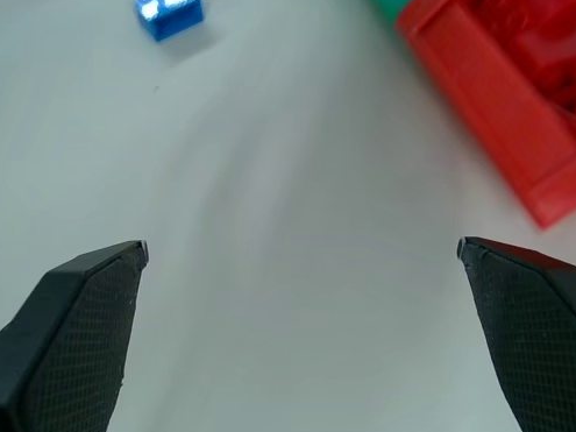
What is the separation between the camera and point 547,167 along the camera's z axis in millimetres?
174

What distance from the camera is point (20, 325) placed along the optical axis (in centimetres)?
6.3

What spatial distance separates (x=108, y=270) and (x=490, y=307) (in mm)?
72

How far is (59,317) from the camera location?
6.4 centimetres

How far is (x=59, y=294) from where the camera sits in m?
0.068

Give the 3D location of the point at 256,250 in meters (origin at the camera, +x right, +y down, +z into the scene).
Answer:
(-0.013, 0.015, 0.193)

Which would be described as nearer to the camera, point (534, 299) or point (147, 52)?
point (534, 299)

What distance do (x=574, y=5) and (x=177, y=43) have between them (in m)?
0.191

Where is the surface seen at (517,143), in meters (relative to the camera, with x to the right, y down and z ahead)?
(0.091, -0.029, 0.183)

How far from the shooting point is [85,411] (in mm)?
69

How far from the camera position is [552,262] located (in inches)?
3.07

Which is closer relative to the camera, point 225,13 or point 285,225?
point 285,225

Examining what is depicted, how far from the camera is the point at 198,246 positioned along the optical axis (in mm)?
194

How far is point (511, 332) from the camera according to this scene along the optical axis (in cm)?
8.1

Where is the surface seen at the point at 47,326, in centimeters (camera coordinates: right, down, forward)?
(-3.3, 1.5, 6.2)

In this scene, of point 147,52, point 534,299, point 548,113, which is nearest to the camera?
point 534,299

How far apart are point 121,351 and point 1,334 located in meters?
0.027

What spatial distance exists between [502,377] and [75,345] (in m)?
0.073

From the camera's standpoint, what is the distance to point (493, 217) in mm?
198

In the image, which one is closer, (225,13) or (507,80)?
(507,80)

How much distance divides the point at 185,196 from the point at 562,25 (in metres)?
0.178

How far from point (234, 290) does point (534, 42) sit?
0.159 metres

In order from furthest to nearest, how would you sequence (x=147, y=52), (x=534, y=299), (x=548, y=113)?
(x=147, y=52) > (x=548, y=113) > (x=534, y=299)
